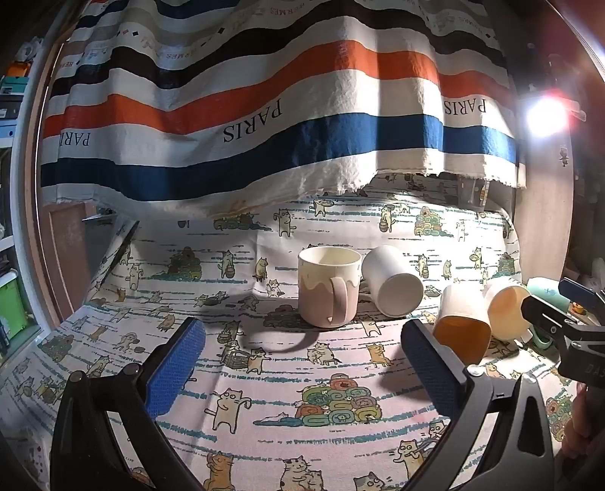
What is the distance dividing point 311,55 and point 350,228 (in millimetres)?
314

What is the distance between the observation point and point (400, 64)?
289 millimetres

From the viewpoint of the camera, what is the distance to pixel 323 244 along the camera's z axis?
0.424 meters

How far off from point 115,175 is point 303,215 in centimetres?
37.2

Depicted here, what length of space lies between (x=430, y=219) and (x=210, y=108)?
47.8 centimetres

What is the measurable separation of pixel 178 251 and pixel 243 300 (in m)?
0.171

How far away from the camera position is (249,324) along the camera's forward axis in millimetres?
297

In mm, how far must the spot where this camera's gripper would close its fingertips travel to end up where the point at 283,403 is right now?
110

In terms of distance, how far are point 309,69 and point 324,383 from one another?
1.353ft

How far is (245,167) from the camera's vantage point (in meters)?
0.335

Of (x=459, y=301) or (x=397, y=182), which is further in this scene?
(x=397, y=182)

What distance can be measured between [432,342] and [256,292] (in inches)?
13.02

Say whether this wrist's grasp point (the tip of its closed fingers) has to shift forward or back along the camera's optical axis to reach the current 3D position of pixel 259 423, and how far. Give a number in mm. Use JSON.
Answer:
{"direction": "forward", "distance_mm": 21}

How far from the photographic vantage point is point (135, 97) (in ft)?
0.910

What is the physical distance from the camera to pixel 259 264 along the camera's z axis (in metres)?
0.417

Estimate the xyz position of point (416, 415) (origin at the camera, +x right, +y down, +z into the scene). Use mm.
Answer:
(100, 143, 147)

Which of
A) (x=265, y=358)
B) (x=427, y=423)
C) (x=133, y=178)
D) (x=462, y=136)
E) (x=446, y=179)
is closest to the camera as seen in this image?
(x=427, y=423)

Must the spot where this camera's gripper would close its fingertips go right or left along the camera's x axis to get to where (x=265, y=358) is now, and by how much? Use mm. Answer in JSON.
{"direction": "left", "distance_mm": 39}

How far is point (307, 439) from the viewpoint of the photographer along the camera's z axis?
0.138m

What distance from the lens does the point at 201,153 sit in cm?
34.9

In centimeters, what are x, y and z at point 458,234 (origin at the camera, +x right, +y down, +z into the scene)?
(34.8, -3.9, 42.8)

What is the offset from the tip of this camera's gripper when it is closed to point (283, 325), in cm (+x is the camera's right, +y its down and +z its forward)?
(-2.4, 6.2, 16.7)

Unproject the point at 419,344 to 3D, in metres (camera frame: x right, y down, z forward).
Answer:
(0.052, 0.041, 0.088)

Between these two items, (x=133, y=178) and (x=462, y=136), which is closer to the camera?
(x=133, y=178)

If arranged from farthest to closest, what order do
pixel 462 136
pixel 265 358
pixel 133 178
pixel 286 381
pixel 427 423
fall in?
pixel 462 136 > pixel 133 178 > pixel 265 358 > pixel 286 381 > pixel 427 423

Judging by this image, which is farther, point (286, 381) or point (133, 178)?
point (133, 178)

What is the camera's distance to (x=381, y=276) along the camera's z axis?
30.7cm
